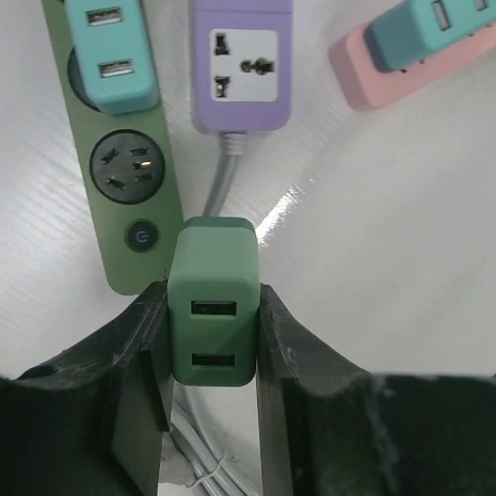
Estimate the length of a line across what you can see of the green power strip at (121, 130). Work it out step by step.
Real span ≈ 4.4 cm
Opposite edges: (75, 141), (164, 120)
Apparent span = sqrt((164 - 75)^2 + (141 - 120)^2) = 91 px
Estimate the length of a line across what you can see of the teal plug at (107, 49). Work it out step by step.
Real span ≈ 2.6 cm
Opposite edges: (77, 57), (148, 40)
Apparent span = sqrt((148 - 77)^2 + (57 - 40)^2) = 73 px
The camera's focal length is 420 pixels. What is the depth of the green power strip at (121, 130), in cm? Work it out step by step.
Distance = focal length * real span / apparent span = 420 * 4.4 / 91 = 20.3 cm
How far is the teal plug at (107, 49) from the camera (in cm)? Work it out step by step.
Distance = focal length * real span / apparent span = 420 * 2.6 / 73 = 15.0 cm
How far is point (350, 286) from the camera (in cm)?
27.4
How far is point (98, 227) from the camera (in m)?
0.213
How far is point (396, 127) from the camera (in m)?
0.255
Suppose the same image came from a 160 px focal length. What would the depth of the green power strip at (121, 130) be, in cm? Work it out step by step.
Distance = focal length * real span / apparent span = 160 * 4.4 / 91 = 7.7 cm
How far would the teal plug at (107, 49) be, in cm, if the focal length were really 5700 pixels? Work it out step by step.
Distance = focal length * real span / apparent span = 5700 * 2.6 / 73 = 203.0 cm
